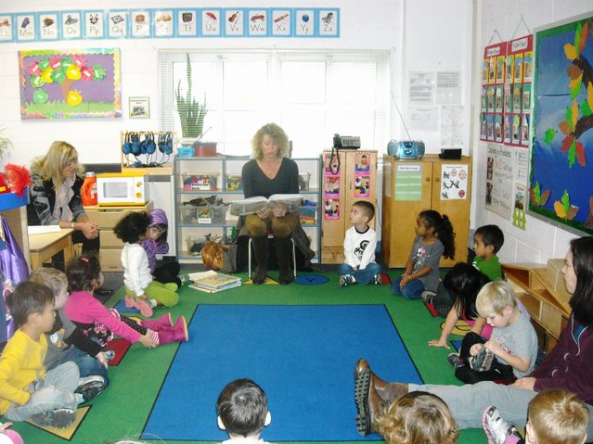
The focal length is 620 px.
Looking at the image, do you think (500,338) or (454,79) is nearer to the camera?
(500,338)

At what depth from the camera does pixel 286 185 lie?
20.1 ft

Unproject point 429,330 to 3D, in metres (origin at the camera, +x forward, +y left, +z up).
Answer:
(4.53, -0.97, -0.79)

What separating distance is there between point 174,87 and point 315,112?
61.6 inches

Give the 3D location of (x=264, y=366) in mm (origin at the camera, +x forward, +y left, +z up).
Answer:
(3884, 198, -907)

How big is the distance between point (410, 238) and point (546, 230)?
5.46ft

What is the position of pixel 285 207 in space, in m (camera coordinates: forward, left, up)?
(5.91, 0.11, 0.14)

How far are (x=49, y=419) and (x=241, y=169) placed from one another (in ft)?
13.1

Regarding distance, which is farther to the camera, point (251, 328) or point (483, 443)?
point (251, 328)

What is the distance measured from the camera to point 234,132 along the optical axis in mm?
6870

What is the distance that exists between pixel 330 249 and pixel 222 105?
1999 millimetres

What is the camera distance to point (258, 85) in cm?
680

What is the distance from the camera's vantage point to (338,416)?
3.28 m

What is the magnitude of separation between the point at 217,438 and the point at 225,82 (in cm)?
456

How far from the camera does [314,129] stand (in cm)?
690

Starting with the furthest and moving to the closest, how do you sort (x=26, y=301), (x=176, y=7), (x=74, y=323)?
(x=176, y=7) → (x=74, y=323) → (x=26, y=301)

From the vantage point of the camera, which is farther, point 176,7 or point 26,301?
point 176,7

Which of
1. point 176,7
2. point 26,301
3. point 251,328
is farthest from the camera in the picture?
point 176,7

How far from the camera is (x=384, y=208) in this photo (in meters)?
6.56

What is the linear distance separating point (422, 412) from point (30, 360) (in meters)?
2.01

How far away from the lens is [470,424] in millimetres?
3112

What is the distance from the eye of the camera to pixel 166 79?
22.1 ft

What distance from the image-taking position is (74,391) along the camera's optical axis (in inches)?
132
